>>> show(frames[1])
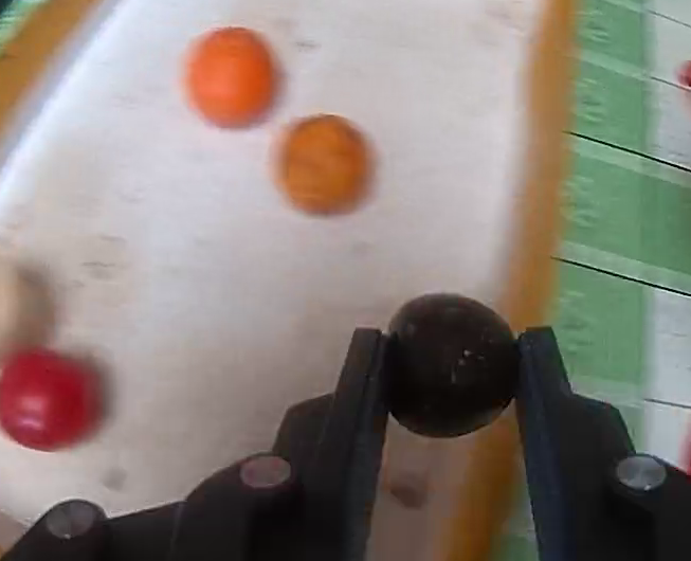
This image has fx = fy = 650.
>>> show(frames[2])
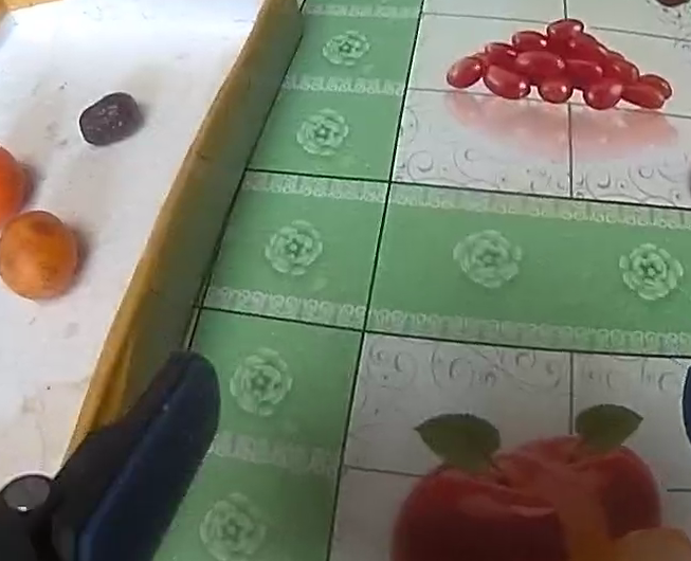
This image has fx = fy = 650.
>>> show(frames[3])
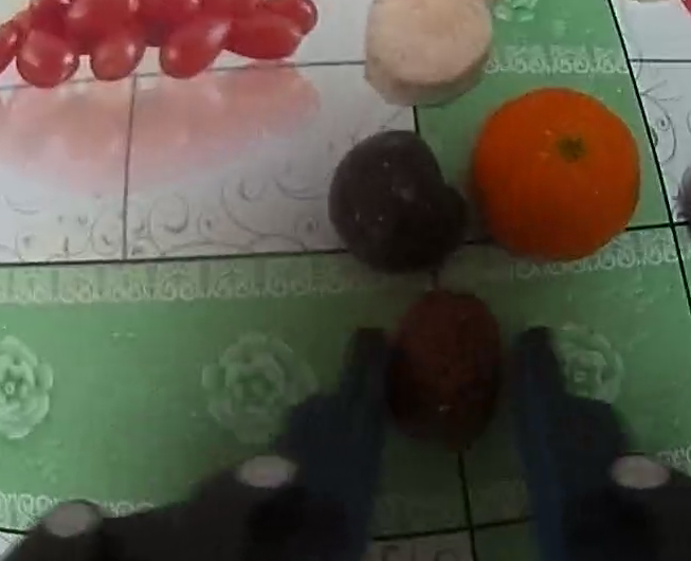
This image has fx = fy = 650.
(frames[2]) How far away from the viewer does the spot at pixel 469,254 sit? approx. 219 mm
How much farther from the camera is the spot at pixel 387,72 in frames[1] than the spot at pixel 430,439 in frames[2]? 56 mm
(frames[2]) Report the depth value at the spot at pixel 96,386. approx. 158 mm
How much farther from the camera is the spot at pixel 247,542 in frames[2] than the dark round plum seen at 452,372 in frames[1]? 73 mm
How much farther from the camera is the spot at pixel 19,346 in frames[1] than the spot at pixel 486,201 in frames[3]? 52 mm
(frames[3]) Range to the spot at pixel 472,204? approx. 138 mm
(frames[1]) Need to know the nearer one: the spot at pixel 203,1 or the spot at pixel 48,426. the spot at pixel 48,426
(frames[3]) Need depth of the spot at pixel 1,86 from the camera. approx. 148 mm
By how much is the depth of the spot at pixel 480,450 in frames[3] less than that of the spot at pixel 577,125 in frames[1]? 120 mm
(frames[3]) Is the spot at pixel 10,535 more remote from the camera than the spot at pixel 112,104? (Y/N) N
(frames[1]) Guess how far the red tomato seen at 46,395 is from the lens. approx. 163 mm
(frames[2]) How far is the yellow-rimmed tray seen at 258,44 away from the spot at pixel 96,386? approx. 135 mm
